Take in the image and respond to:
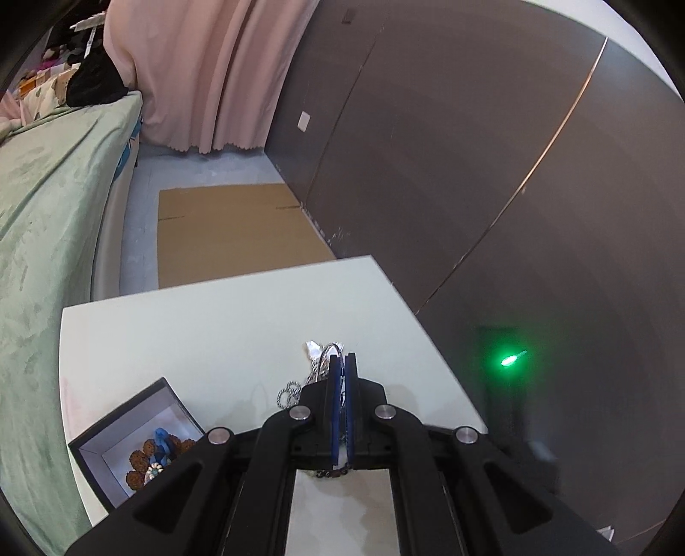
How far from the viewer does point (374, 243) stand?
88.3 centimetres

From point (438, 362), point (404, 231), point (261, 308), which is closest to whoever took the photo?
point (261, 308)

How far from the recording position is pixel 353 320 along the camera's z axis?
1.044ft

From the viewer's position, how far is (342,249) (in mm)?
1032

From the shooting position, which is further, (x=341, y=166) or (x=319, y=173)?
(x=319, y=173)

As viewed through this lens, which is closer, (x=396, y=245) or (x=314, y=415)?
(x=314, y=415)

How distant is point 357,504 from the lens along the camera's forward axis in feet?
0.593

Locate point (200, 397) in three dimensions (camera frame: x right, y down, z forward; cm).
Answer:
(-12.6, 9.4, 19.7)

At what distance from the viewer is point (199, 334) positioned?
234 mm

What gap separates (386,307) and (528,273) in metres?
0.393

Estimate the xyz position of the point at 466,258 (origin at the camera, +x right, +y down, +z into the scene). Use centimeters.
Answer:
(31.9, -8.7, 62.0)

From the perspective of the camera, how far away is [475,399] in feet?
2.111

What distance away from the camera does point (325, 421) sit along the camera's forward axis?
0.079 metres

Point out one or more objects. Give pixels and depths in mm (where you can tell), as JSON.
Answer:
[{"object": "green light", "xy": [510, 360]}, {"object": "dark wall panel", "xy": [471, 171], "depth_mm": 550}, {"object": "thin silver bangle", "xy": [328, 352]}, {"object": "green-covered bed", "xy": [43, 214]}, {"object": "open black box", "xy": [133, 432]}]

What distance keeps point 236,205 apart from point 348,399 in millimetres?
1185

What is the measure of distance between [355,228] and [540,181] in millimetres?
655

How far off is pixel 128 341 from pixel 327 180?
993mm

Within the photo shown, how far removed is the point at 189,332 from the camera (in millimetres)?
230
